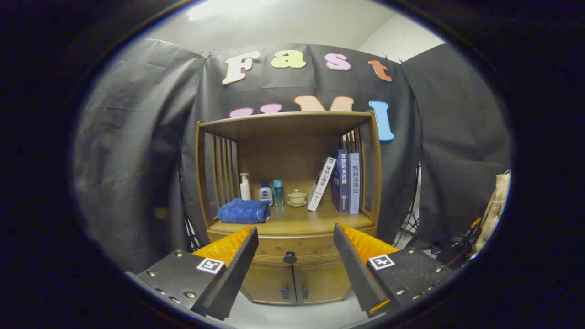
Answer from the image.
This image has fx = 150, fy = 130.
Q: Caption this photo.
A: A gripper faces a wooden cabinet holding books, bottles and a folded towel, with black fabric behind it.
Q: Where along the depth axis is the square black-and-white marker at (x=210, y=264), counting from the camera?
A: 59 mm.
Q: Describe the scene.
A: A fisheye view shows a wooden cabinet with an open shelf, holding a blue towel, a few bottles, a small lidded pot and some upright books. Black fabric hangs around it, with colorful letters on and above the cabinet. Two dark gripper jaws with orange parts and black-and-white markers reach in from the bottom.
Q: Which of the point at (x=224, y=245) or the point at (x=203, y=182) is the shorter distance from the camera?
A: The point at (x=224, y=245).
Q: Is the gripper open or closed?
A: It's open.
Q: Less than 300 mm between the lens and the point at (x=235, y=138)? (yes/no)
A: No.
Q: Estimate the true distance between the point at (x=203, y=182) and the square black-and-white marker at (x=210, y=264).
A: 427 mm.
